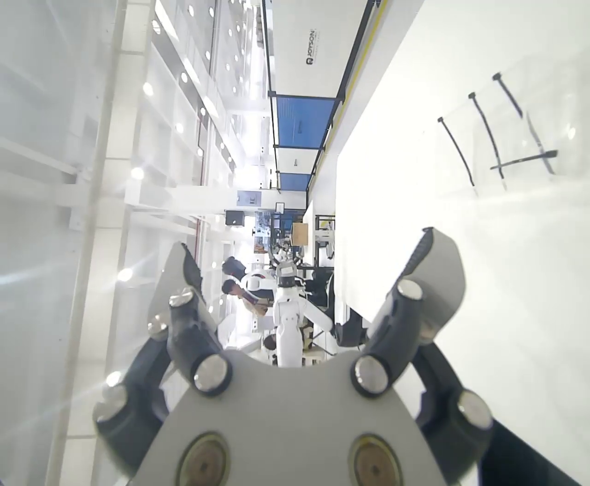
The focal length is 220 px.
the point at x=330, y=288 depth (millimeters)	2323
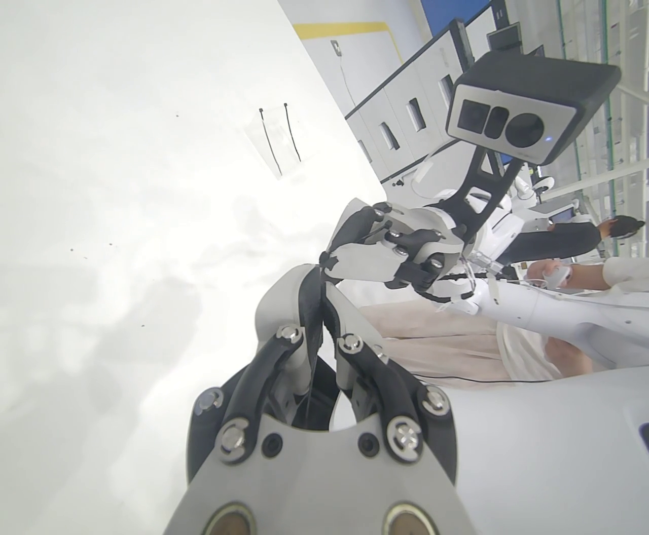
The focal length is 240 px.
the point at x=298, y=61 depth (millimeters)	508
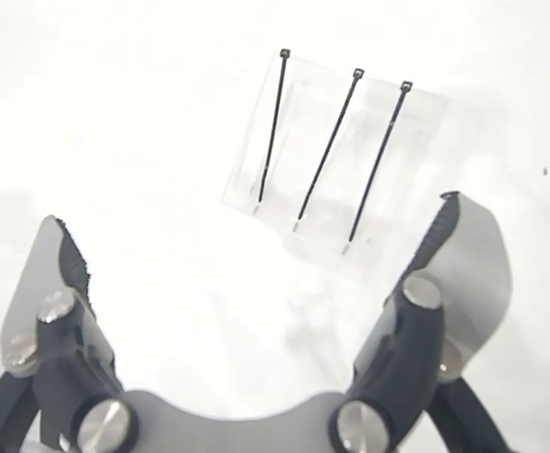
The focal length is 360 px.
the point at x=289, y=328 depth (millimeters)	241
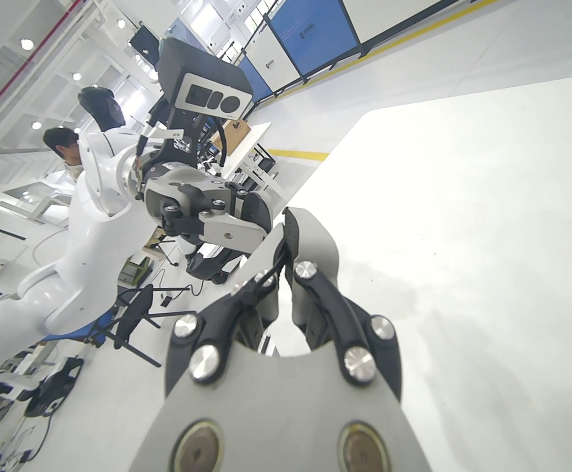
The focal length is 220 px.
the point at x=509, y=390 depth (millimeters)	176
